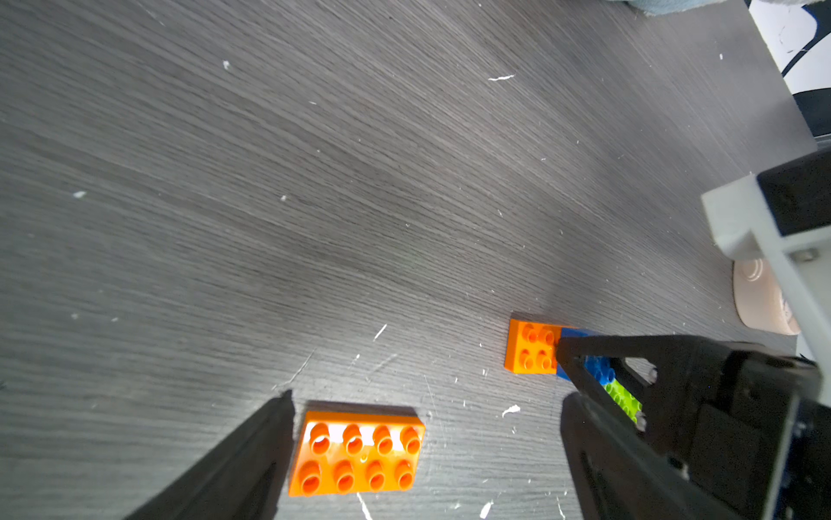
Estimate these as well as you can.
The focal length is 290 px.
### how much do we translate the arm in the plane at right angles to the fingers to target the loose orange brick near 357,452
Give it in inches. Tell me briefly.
I'd say 1.2 inches left and 2.3 inches down.

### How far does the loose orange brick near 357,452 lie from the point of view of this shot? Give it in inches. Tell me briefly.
Around 5.6 inches.

